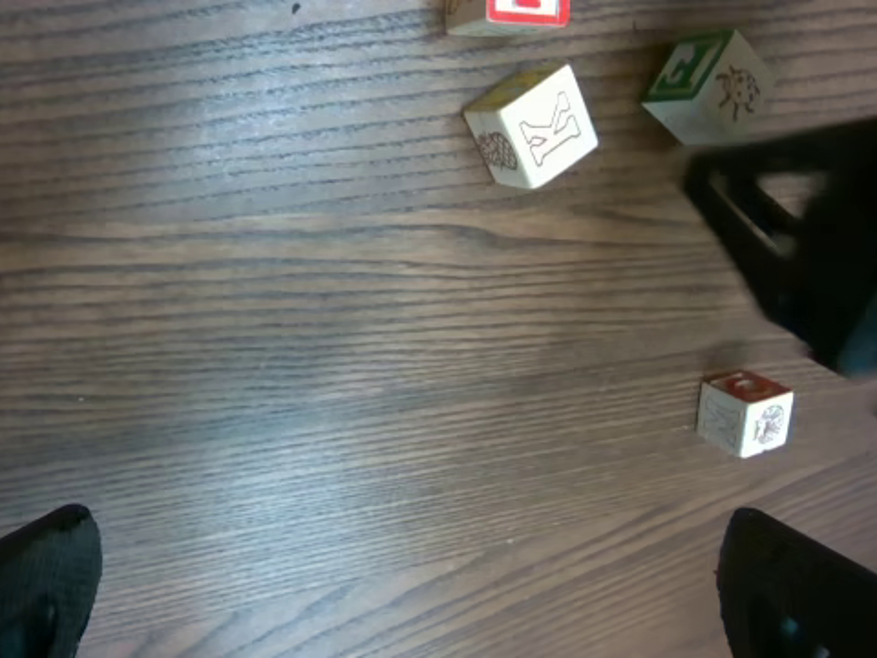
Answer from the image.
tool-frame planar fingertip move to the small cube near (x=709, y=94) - 11.4 centimeters to the right, 5.5 centimeters up
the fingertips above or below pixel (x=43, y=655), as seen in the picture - above
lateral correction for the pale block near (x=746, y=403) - right
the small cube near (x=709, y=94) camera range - 21.6 centimeters
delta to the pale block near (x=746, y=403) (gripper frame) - 16.5 centimeters to the right, 8.2 centimeters down, 16.6 centimeters forward
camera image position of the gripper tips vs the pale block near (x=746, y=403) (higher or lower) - lower
